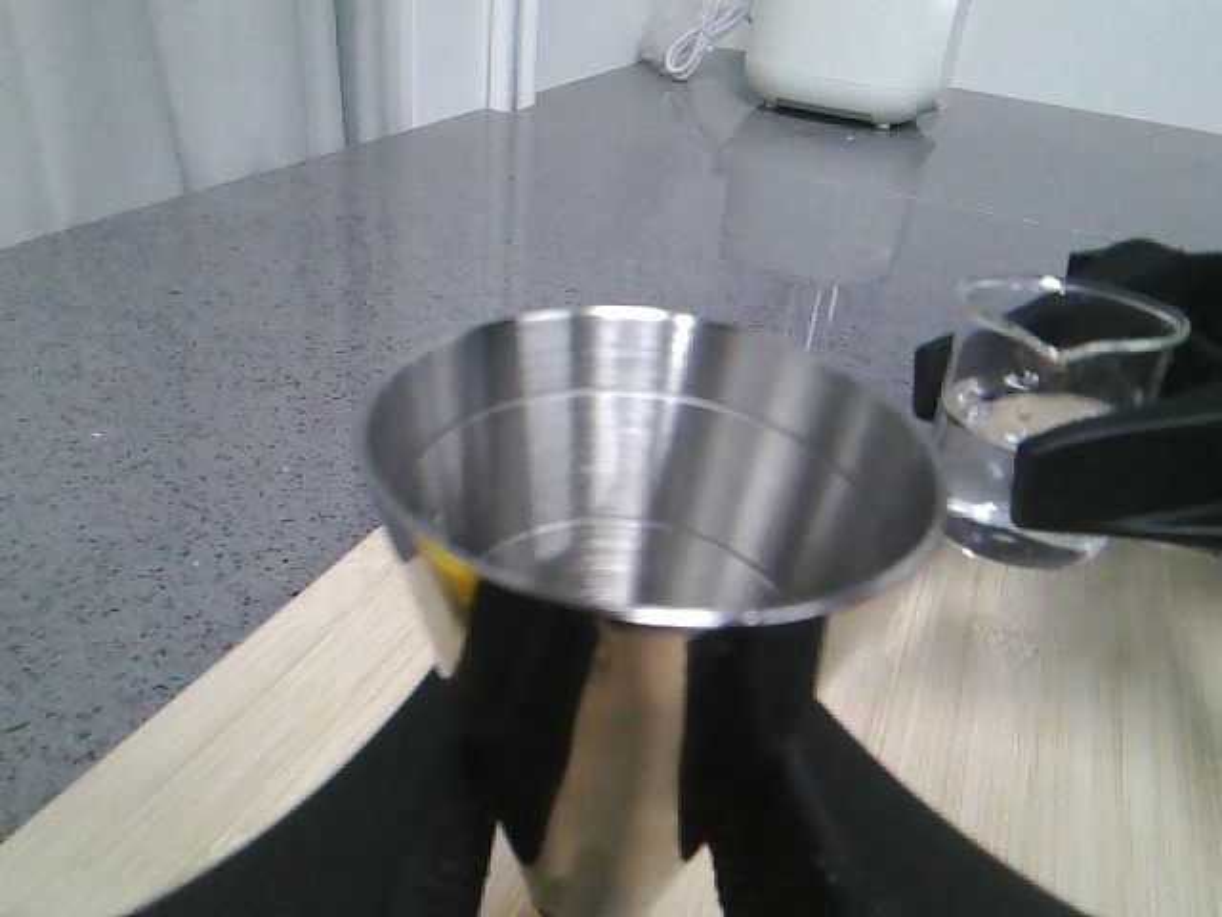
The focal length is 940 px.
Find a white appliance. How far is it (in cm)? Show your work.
Position in the image: (871, 62)
Endpoints: (745, 63), (953, 63)
Size in the image = 953 - 745 = 208 px
Real size ~ 20.4 cm
Depth = focal length * real size / size in the image = 940 * 20.4 / 208 = 92.2 cm
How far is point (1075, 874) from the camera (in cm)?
21.7
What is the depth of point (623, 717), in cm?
6.5
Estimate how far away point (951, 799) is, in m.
0.231
